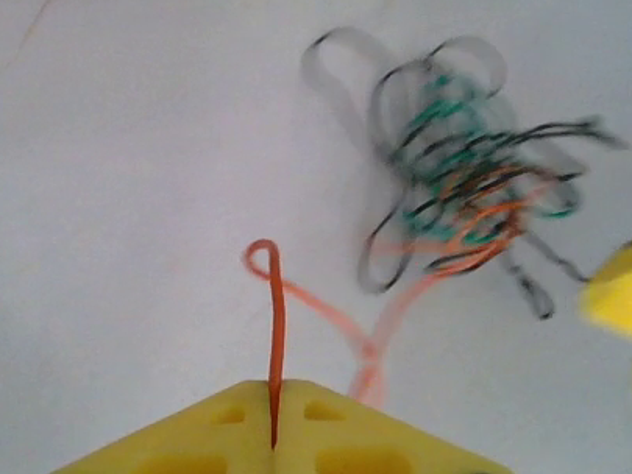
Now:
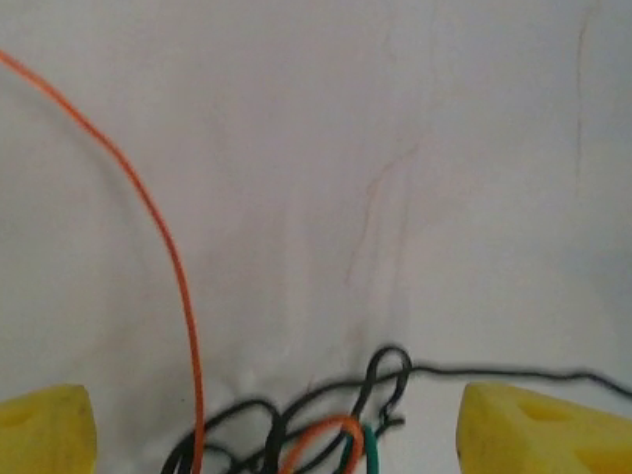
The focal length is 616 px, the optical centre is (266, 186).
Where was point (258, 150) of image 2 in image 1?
[526, 147]
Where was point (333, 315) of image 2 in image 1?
[554, 231]
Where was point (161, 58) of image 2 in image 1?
[494, 100]
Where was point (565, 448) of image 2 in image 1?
on the gripper
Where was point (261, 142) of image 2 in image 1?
[527, 144]
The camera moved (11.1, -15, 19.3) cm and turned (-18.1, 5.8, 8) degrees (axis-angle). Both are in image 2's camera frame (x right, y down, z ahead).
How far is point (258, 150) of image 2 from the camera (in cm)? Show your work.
In image 1: (526, 147)
Lens distortion: small
With the camera's turn undone = (526, 147) rotated by (18.1, -5.8, -8) degrees = (451, -88)
Shift in y = -88 - 150 = -238 px
Pixels from centre = -88 - 186 = -274 px
Depth = (focal length * move down - pixels from centre * move ahead) / shift = (616 * (-15) - (-274) * 19.3) / (-238) = (-9240 - (-5288.2)) / (-238) = -3951.8 / (-238) = 16.6 cm
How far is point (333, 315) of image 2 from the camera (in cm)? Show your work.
In image 1: (554, 231)
Lens distortion: small
With the camera's turn undone = (554, 231) rotated by (18.1, -5.8, -8) degrees = (480, -1)
Shift in y = -1 - 315 = -316 px
Pixels from centre = -1 - 186 = -187 px
Depth = (focal length * move down - pixels from centre * move ahead) / shift = (616 * (-15) - (-187) * 19.3) / (-316) = (-9240 - (-3609.1)) / (-316) = -5630.9 / (-316) = 17.8 cm
